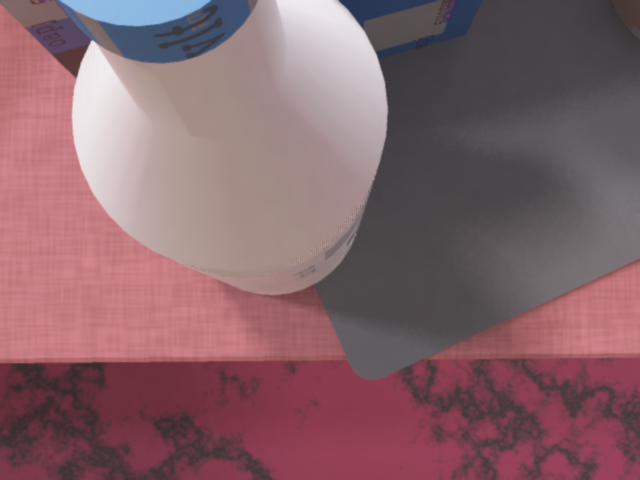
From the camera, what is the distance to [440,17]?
387mm

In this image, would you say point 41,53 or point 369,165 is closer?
point 369,165

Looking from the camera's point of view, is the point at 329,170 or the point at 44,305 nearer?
the point at 329,170

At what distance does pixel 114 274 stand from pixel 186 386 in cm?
85.0

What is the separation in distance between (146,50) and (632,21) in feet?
1.085

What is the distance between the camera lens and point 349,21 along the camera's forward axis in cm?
23.0

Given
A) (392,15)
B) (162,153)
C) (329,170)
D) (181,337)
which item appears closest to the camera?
(162,153)

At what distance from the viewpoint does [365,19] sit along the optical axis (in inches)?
14.25

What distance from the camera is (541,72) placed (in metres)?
0.424

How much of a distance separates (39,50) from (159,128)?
10.61 inches

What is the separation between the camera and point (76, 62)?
320mm

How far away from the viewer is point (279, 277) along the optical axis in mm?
290

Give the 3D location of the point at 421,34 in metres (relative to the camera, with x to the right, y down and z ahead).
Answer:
(0.042, -0.085, 0.404)

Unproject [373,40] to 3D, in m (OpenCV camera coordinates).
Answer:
(0.022, -0.080, 0.393)

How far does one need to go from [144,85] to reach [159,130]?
0.104ft

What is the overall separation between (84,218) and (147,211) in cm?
21.6

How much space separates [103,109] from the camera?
201 mm

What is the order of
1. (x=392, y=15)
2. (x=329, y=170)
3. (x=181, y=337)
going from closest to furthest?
(x=329, y=170), (x=392, y=15), (x=181, y=337)

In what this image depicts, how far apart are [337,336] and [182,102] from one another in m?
0.265

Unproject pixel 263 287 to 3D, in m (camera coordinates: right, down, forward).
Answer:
(-0.019, 0.016, 0.335)

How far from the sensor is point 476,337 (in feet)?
1.365

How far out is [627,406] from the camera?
1.242 meters

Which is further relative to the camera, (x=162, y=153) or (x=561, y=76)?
(x=561, y=76)
